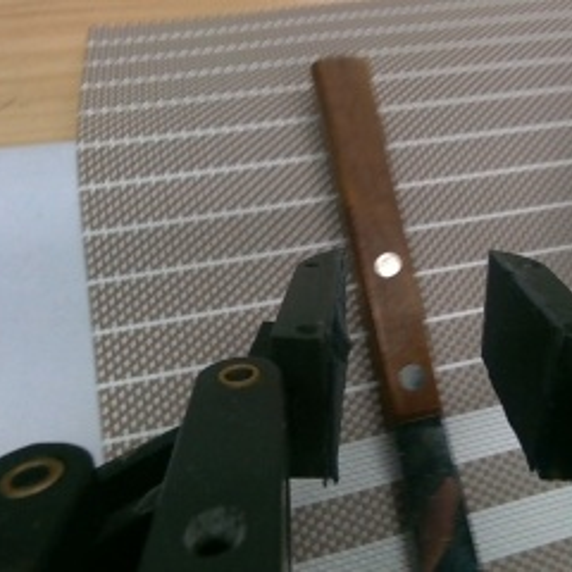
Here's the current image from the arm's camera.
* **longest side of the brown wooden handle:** 9.9 cm
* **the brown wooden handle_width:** 1.3 cm
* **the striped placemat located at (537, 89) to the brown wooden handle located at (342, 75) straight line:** 6.5 cm
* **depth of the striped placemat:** 16.4 cm
